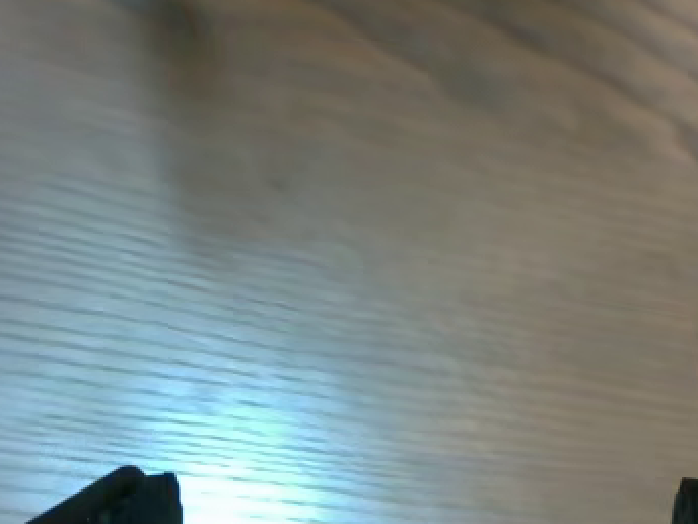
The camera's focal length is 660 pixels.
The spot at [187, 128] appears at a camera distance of 177 millimeters.
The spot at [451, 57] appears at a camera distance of 184 millimeters.
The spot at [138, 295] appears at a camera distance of 184 millimeters.
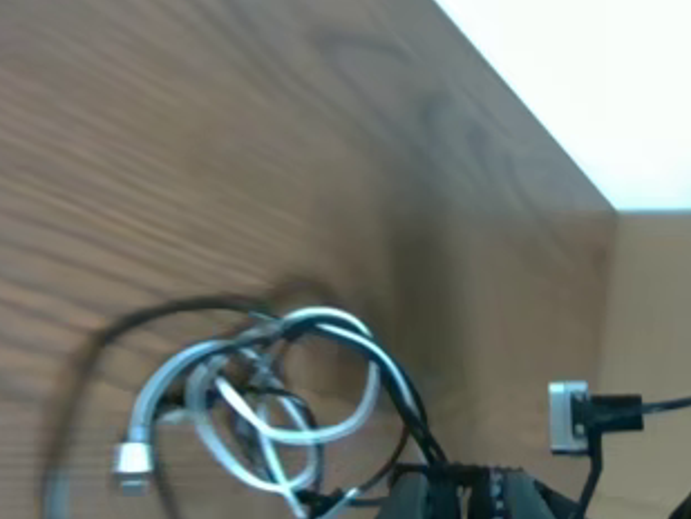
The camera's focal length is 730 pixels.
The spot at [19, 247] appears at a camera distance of 332 millimeters.
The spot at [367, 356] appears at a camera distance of 533 millimeters.
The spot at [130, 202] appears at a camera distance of 375 millimeters.
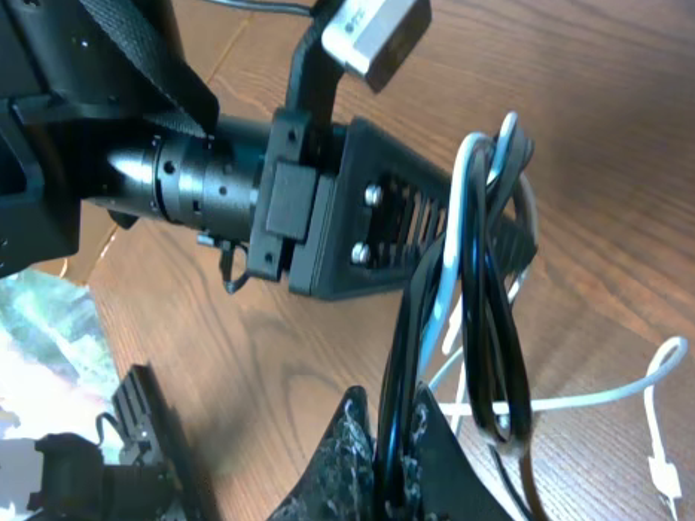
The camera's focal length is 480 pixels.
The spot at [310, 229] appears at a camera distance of 170 millimeters.
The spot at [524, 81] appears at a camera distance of 429 millimeters.
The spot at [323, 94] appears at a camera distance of 200 millimeters.
